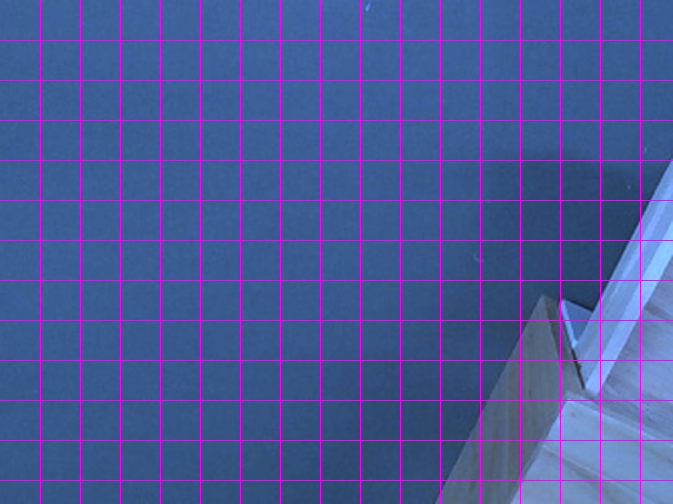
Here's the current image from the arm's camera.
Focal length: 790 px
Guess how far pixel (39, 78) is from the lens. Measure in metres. Roughly 0.642 meters.
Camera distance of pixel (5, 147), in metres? Roughly 0.661 meters.
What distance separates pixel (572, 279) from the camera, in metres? Roughly 0.596 meters.
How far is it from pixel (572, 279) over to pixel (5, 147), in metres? Roughly 0.466 meters.
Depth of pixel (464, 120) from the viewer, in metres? Roughly 0.587 meters.
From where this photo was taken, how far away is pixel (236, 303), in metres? Roughly 0.652 meters.
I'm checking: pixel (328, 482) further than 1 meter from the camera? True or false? False.
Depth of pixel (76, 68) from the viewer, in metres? Roughly 0.635 meters.
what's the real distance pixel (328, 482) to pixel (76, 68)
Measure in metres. Roughly 0.394 meters.
